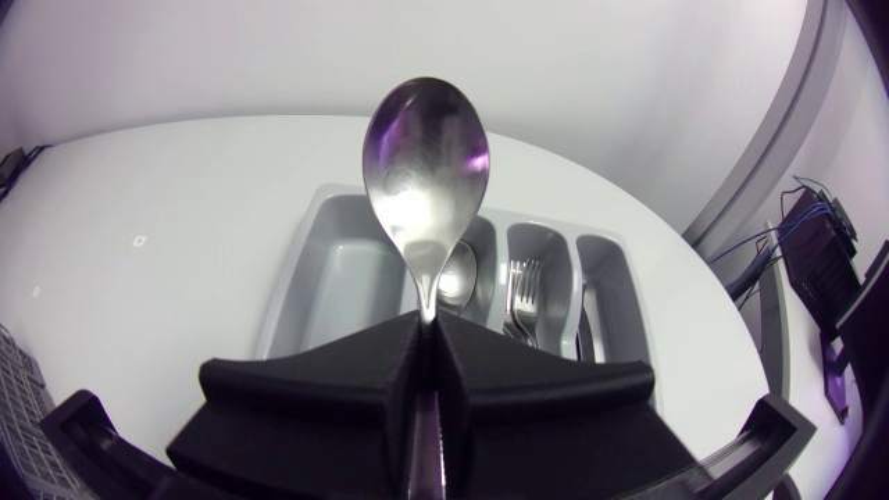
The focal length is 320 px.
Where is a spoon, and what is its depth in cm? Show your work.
Location: (424, 159)
Opposite edges: (370, 201), (481, 201)
Size in the image = 481 - 370 = 111 px
True size ≈ 3.8 cm
Distance from the camera = focal length * true size / size in the image = 320 * 3.8 / 111 = 11.0 cm
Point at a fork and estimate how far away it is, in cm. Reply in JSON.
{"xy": [525, 299], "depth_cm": 26.0}
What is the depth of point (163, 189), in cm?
29.3
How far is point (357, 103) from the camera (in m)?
0.447
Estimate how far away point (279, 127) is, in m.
0.404
